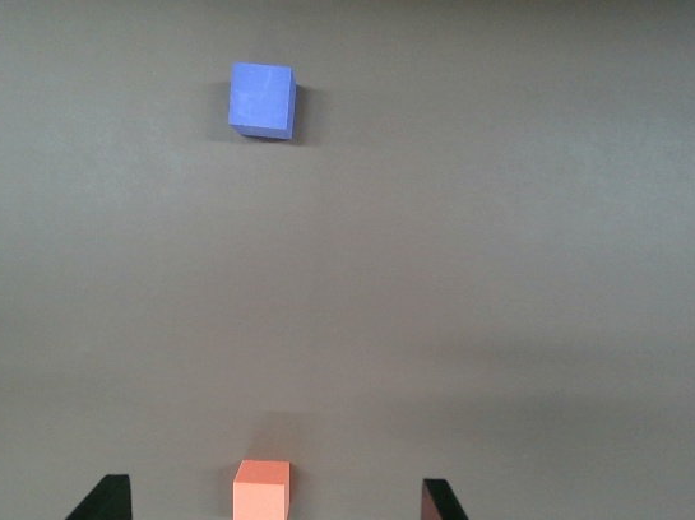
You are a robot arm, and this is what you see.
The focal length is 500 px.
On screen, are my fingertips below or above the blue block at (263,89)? below
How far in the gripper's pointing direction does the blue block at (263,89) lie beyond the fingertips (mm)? 357
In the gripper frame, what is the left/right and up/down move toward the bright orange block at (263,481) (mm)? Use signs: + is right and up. (-44, -190)
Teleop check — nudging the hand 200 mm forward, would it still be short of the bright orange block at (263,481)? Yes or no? yes
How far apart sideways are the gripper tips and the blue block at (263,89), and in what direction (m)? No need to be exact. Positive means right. -0.04
